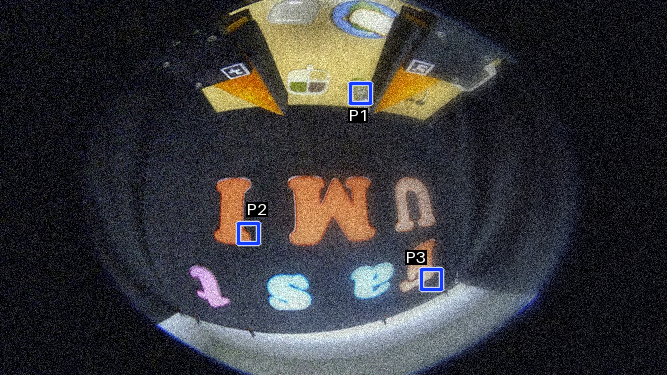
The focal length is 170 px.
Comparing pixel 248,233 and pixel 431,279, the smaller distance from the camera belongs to pixel 248,233.
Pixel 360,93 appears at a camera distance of 0.515 m.
